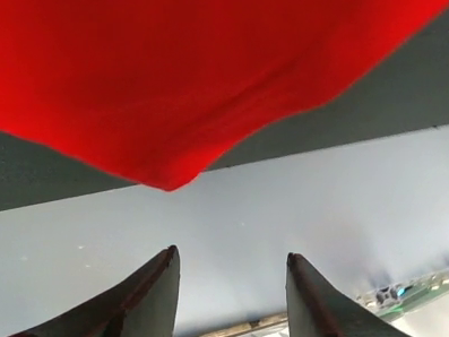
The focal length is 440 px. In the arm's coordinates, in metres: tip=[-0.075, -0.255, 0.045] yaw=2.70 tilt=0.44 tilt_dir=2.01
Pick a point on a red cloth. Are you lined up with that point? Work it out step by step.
Red cloth: at (131, 51)
Where the gripper would land: (202, 174)
Offset right in the image ≈ -0.011 m
Offset up in the image ≈ 0.069 m
Image right, in the arm's axes = (cos(yaw), sin(yaw)) = (cos(2.70), sin(2.70)) = (-0.904, 0.427)
Image up, in the arm's axes = (-sin(yaw), cos(yaw)) = (-0.427, -0.904)
Move = offset right * image right + offset up * image up = -0.011 * (-0.904, 0.427) + 0.069 * (-0.427, -0.904) = (-0.020, -0.067) m
Target = tip + move = (-0.075, -0.255) + (-0.020, -0.067) = (-0.095, -0.322) m
Length of the move = sqrt((-0.020)^2 + (-0.067)^2) = 0.070 m
Lined up (within 0.02 m)? 0.070 >= 0.02, so no
